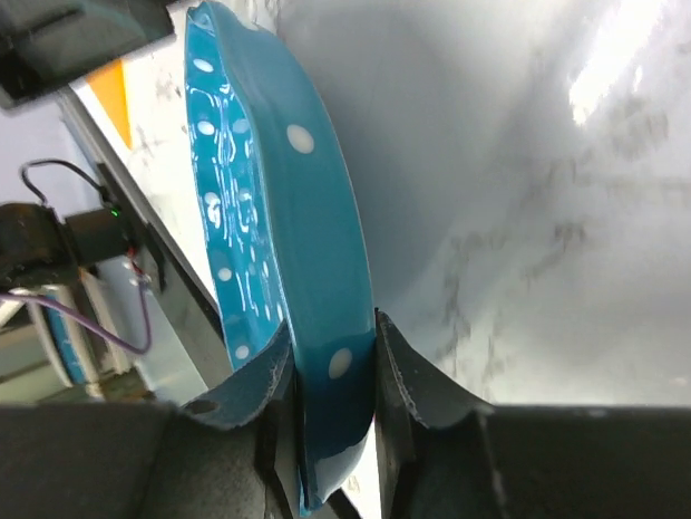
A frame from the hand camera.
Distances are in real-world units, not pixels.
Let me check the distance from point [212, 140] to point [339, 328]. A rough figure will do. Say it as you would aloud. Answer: sixteen centimetres
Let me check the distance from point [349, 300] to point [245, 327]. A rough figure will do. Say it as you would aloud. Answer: sixteen centimetres
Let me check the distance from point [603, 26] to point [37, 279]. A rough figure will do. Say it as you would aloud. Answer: fifty-one centimetres
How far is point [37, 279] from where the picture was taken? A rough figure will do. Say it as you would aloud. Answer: forty-four centimetres
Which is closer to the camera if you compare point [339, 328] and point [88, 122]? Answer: point [339, 328]
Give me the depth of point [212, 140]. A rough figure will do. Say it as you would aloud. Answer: twenty-two centimetres
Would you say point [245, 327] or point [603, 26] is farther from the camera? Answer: point [245, 327]
